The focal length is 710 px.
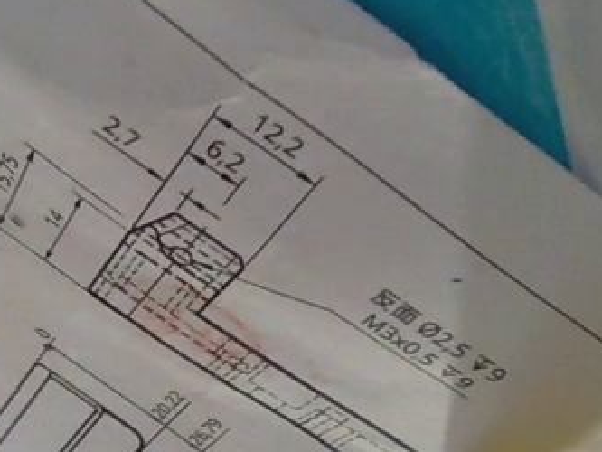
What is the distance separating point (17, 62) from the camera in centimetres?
7.5

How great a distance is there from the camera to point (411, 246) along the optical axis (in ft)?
0.25

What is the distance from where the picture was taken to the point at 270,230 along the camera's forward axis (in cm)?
7.9

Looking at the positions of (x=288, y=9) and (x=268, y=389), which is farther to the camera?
(x=268, y=389)

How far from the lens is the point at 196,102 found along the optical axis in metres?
0.07

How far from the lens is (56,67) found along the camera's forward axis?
7.4cm

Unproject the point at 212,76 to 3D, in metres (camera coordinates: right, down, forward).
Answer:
(-0.009, -0.015, 0.071)

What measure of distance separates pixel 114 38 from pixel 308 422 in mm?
53

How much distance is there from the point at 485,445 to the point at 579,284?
2.5 centimetres

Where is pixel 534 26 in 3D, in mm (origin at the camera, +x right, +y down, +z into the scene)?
(20, -17, 63)

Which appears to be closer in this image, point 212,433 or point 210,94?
point 210,94

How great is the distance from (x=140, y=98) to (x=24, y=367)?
4.8cm

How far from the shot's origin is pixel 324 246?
79 millimetres

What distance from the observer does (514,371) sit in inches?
3.23

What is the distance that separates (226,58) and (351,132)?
1.4cm

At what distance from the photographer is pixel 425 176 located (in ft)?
0.24
